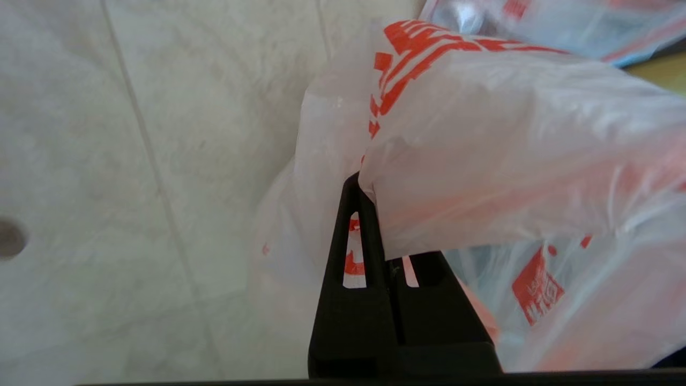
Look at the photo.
What's the distance to the spot at pixel (501, 17) from the camera position in metres?
0.531 metres
Tell me the distance from the viewpoint to the spot at pixel (146, 91). Measure in metres.
0.509 metres
How far from the camera would you say the spot at pixel (35, 243) is in metres?
0.507 metres
Estimate the distance from the camera to the spot at pixel (123, 219). Measure in metres.
0.530 metres
